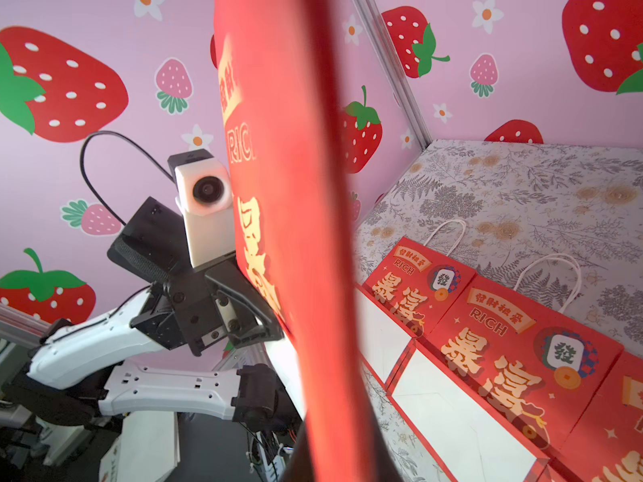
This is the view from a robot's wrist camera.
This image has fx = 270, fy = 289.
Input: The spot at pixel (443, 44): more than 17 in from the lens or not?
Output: yes
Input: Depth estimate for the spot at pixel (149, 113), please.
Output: 57.5 cm
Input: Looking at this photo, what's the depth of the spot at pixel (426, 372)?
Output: 43.8 cm
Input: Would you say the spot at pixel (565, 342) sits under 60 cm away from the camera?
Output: yes
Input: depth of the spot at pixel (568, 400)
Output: 32.8 cm
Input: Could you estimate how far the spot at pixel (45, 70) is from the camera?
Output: 49.8 cm
